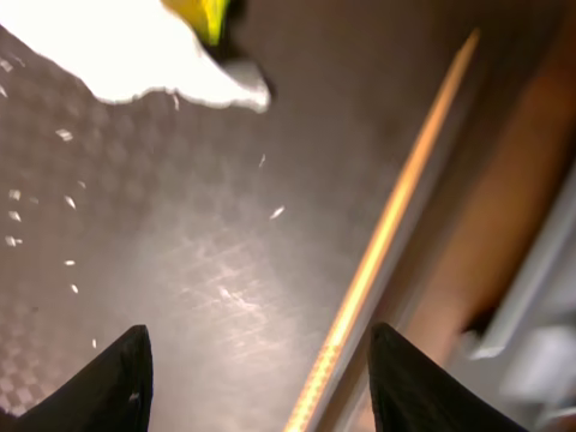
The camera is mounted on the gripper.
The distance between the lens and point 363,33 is 195 millimetres.
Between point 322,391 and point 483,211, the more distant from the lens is point 322,391.
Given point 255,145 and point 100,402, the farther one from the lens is point 255,145.
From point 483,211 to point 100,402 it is 192 millimetres.
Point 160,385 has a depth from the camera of 85 millimetres.
